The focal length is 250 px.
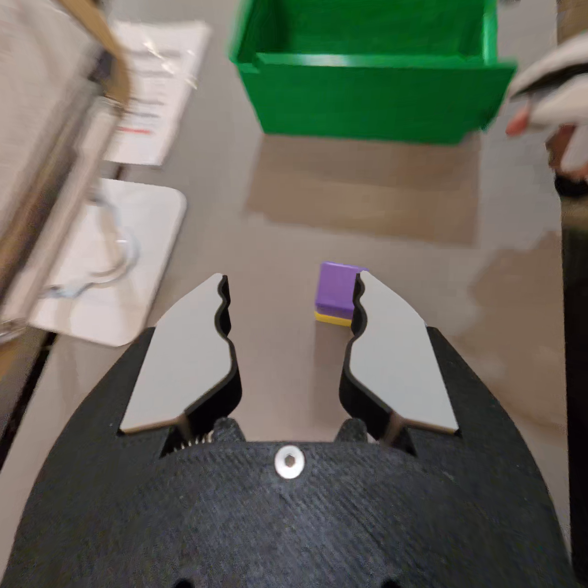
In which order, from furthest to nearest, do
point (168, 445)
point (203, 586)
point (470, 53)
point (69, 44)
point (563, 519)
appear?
1. point (470, 53)
2. point (563, 519)
3. point (69, 44)
4. point (168, 445)
5. point (203, 586)

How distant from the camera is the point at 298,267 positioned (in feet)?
1.01

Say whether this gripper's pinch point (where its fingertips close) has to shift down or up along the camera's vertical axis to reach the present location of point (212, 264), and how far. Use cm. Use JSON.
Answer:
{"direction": "up", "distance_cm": 2.9}

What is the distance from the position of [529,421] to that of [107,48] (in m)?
0.52

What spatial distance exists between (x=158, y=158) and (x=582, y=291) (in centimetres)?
59.1

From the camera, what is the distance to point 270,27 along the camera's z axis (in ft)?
1.11

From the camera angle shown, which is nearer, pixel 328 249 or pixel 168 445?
pixel 168 445

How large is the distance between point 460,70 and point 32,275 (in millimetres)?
402

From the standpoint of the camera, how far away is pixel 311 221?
32.1 centimetres

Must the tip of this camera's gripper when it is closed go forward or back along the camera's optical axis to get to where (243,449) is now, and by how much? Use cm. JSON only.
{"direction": "back", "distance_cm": 9.2}

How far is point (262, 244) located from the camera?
0.32m

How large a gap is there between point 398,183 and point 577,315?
0.26m

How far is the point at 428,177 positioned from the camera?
31.7cm

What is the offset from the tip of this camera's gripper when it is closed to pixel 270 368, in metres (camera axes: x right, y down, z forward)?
(-0.025, 0.095, 0.139)

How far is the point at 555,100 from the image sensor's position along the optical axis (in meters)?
0.16

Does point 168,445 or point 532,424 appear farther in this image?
point 532,424

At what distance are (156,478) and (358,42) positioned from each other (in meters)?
0.55

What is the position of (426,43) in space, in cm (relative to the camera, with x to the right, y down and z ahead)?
(19.7, -37.3, 36.8)

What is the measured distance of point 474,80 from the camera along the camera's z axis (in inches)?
9.45

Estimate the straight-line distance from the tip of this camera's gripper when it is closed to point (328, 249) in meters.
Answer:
0.18

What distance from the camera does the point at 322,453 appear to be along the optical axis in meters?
0.05

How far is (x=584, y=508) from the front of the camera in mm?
253

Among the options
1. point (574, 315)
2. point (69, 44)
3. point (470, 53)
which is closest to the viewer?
point (69, 44)

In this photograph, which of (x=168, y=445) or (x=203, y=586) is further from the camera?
(x=168, y=445)

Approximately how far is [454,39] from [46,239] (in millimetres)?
562

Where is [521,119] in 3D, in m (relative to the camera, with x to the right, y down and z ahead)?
(0.193, -0.148, 0.209)

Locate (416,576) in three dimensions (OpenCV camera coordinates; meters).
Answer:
(0.019, 0.043, 0.037)
